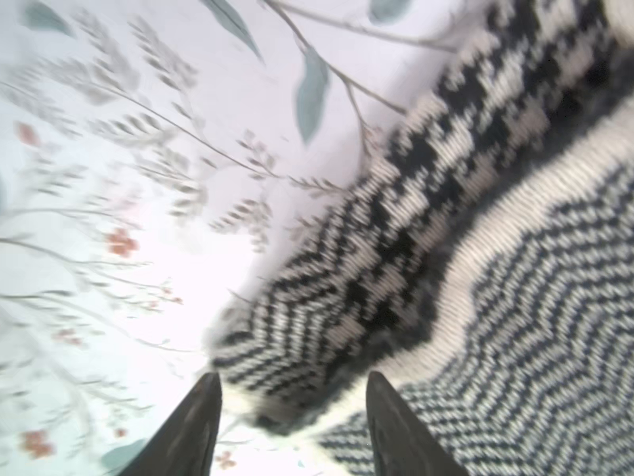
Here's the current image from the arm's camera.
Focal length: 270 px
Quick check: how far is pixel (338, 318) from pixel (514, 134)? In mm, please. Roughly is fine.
109 mm
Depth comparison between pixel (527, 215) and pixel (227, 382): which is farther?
pixel (227, 382)
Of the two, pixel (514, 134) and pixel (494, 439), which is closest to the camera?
pixel (514, 134)
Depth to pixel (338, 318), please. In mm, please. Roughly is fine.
134 mm
